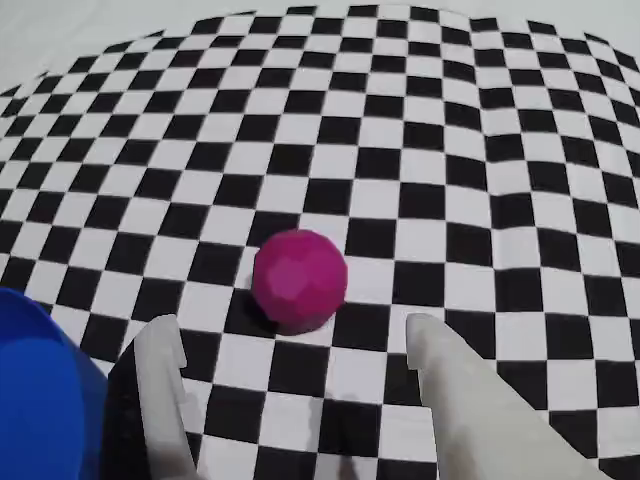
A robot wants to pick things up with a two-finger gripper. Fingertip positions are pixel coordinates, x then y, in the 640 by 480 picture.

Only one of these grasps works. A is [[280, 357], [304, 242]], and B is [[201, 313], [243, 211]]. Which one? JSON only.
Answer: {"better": "A", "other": "misses"}

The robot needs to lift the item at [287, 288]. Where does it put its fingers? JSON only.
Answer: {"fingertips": [[228, 308], [376, 286]]}

